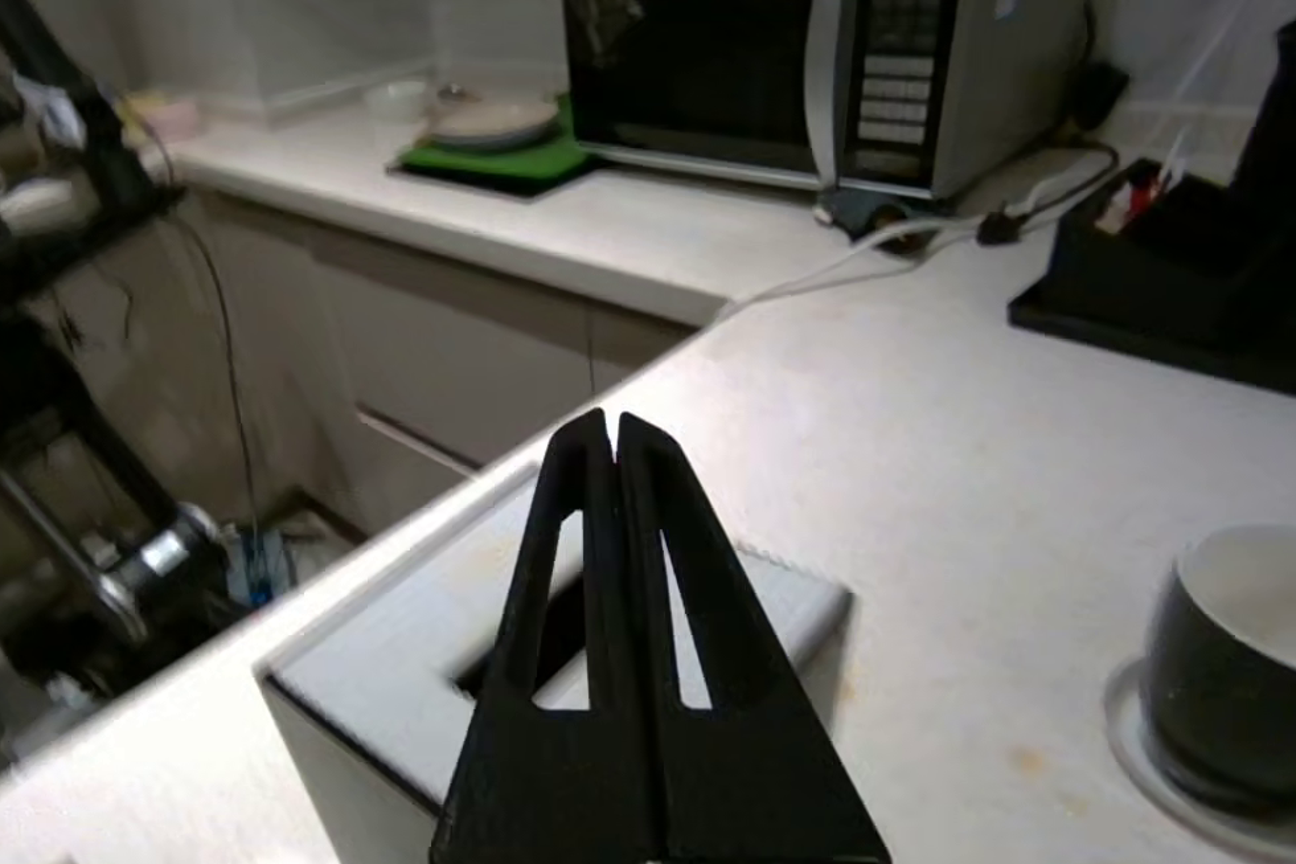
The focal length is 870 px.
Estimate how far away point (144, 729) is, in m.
0.448
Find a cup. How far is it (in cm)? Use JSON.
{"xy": [1264, 675], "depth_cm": 30.2}
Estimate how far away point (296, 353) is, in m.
1.583
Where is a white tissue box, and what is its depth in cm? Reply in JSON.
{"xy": [405, 662], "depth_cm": 25.4}
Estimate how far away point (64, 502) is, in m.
1.381
